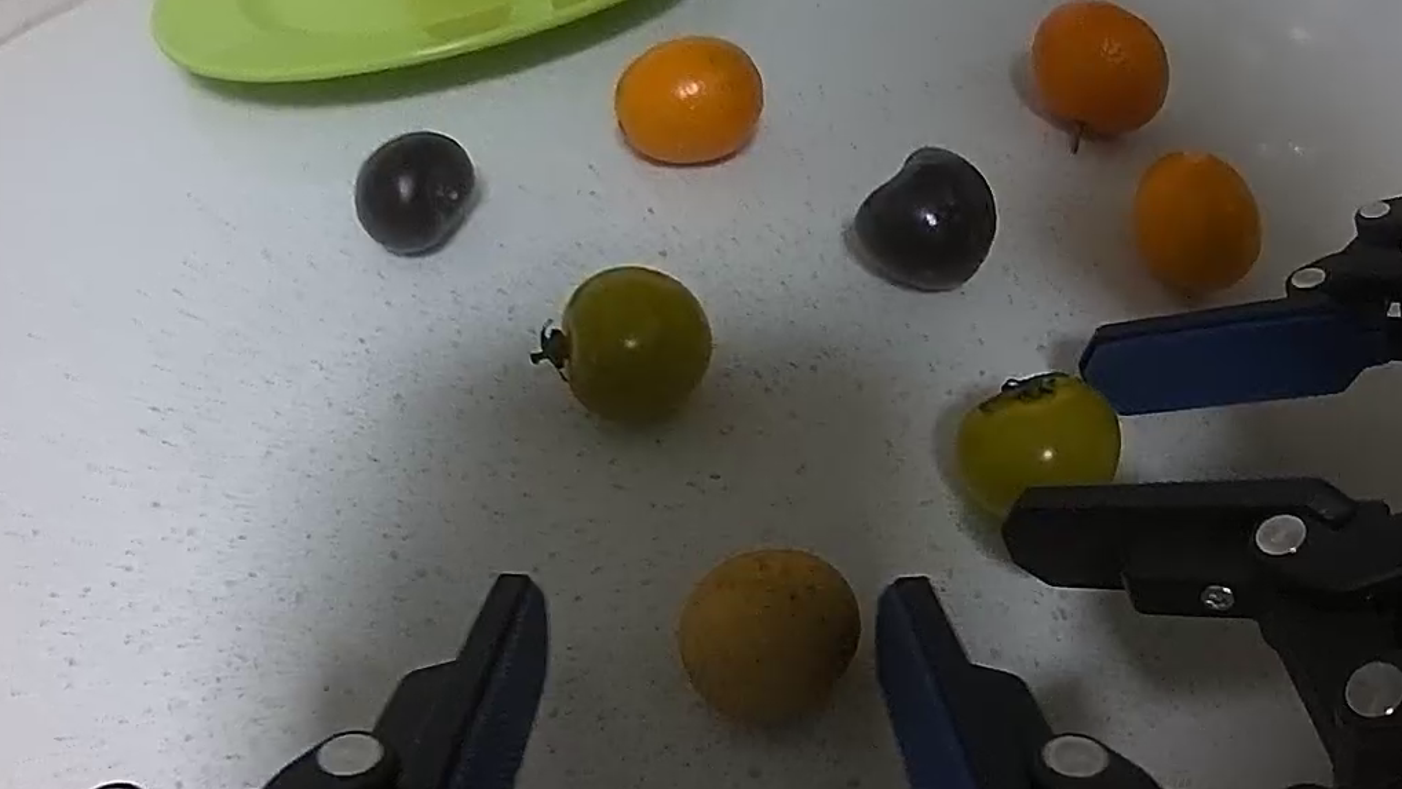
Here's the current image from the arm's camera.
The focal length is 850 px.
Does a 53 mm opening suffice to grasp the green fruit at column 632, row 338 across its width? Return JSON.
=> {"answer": true}
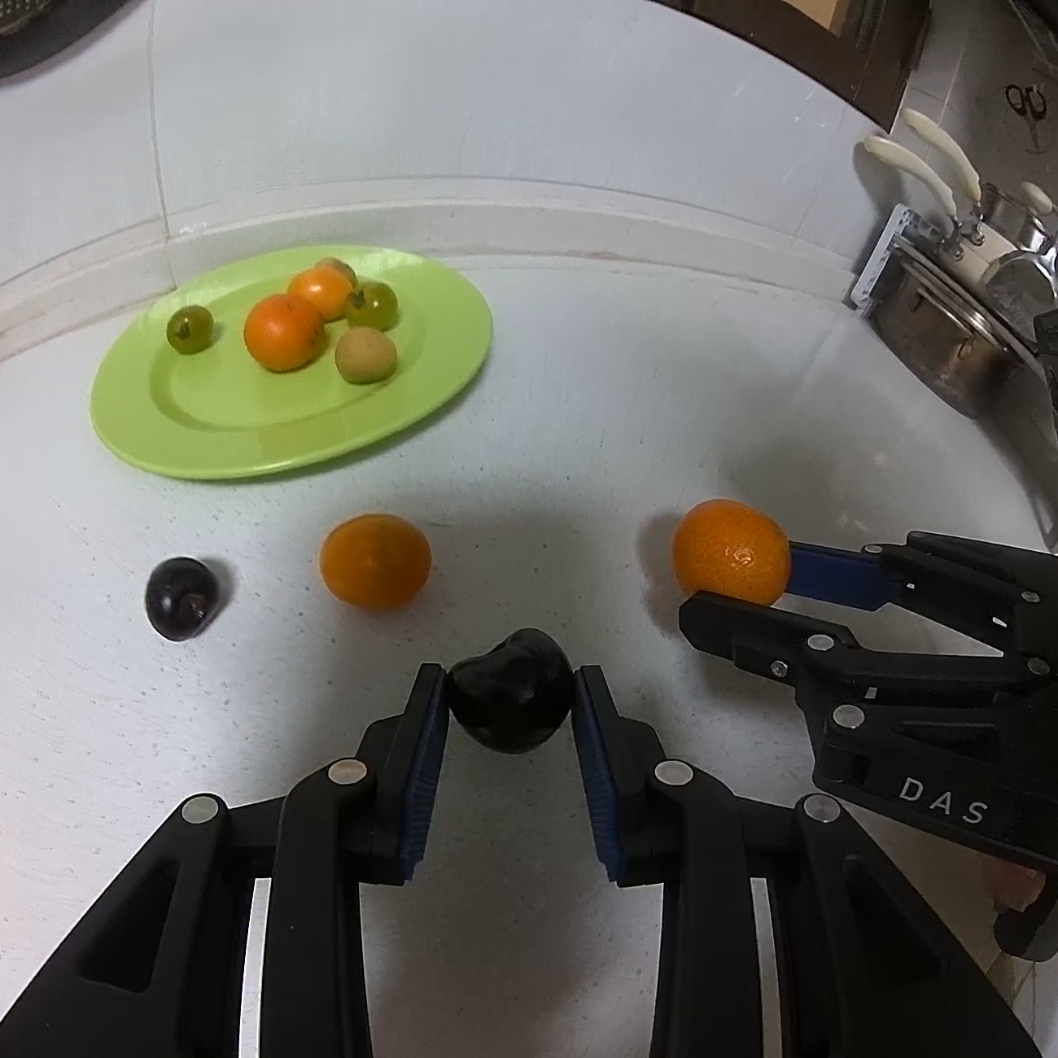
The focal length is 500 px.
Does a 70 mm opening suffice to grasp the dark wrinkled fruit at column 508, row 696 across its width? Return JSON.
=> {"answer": true}
